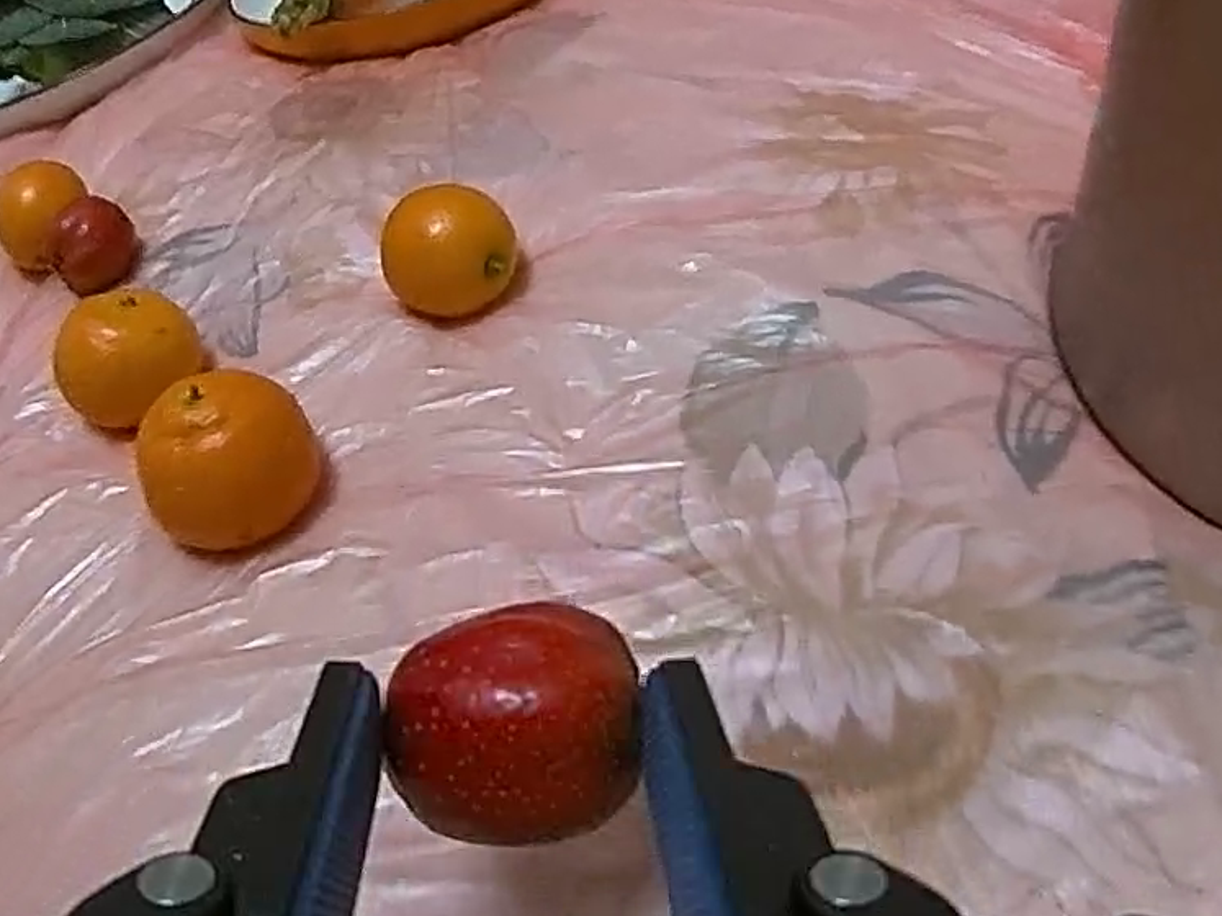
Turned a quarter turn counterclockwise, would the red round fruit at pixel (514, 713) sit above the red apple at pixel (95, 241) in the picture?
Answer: yes
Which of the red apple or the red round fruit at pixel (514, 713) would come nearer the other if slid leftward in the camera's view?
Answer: the red round fruit
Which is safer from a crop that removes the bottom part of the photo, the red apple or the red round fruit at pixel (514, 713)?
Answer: the red apple
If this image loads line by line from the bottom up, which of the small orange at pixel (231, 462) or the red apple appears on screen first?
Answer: the small orange
